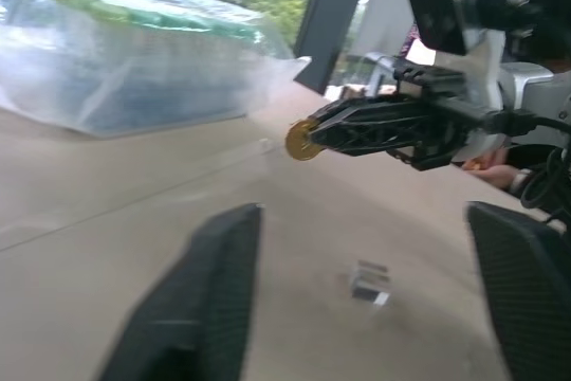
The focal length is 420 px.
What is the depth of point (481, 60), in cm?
26.1
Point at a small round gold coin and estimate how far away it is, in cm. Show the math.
Position in the image: (301, 140)
Opposite edges: (297, 121), (308, 160)
Size in pixels = √((308 − 297)² + (160 − 121)²) = 41 px
Real size ≈ 2.7 cm
Depth = focal length × real size ÷ size in pixels = 420 × 2.7 ÷ 41 = 27.7 cm
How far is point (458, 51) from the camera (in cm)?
25.9
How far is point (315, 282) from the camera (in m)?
0.327
